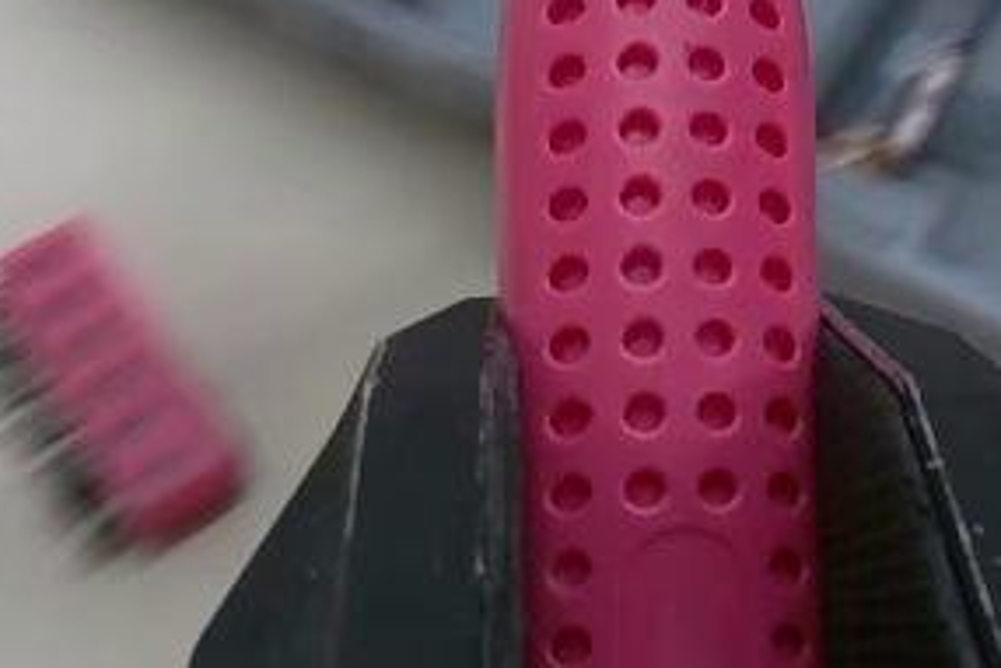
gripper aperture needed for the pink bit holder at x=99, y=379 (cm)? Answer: 2.6
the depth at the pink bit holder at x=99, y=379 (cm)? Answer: 19.8
